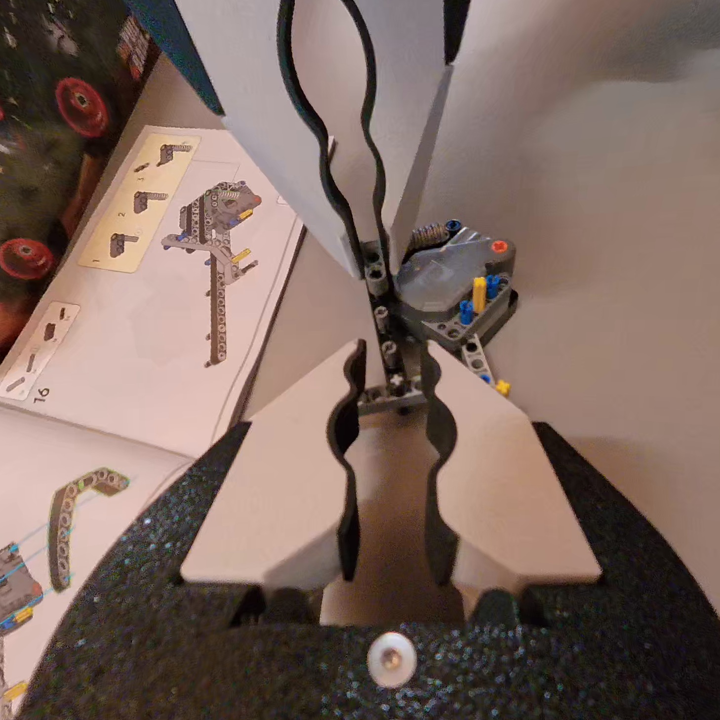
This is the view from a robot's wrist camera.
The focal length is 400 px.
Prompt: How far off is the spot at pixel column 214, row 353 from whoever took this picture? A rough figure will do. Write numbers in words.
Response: twenty centimetres

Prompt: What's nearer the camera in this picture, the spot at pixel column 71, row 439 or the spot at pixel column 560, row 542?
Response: the spot at pixel column 560, row 542

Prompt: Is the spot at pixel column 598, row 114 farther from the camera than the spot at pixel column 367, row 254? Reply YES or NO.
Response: YES

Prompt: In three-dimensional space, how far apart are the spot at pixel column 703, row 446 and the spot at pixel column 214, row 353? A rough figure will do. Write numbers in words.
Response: twenty-two centimetres

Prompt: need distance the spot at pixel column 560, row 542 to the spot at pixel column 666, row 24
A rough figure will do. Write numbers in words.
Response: thirty-four centimetres

